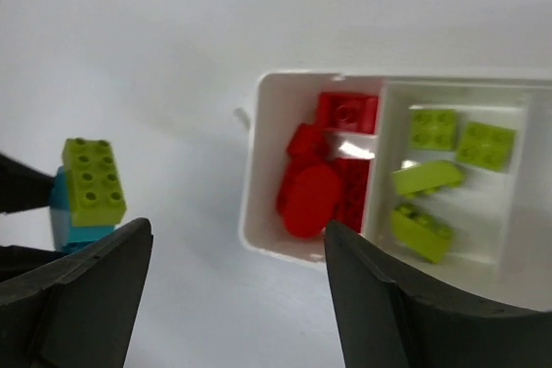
Where, left or right, would the green brick located at (95,192) be in a top-bottom flipped copy of the picture?

Left.

Is 'go right' good advice for getting the gripper to the green brick located at (95,192), judging by the camera view?

No.

